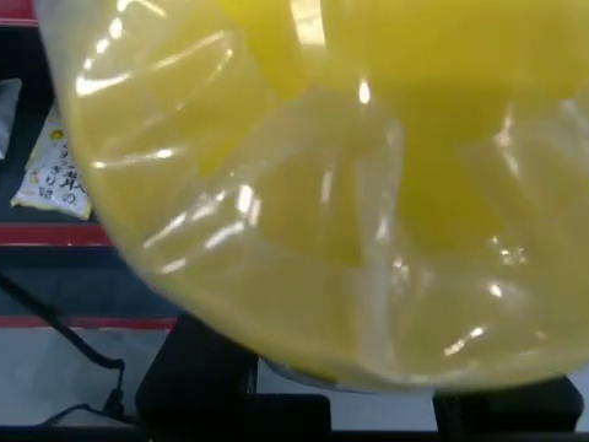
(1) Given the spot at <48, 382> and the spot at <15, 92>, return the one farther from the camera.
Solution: The spot at <48, 382>.
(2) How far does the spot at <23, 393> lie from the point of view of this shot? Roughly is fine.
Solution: Approximately 100 cm.
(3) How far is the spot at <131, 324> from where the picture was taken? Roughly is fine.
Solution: Approximately 99 cm.
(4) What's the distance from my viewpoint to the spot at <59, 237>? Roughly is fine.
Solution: Approximately 67 cm.
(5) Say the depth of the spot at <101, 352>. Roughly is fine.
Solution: Approximately 104 cm.
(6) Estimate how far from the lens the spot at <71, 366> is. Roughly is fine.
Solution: Approximately 103 cm.
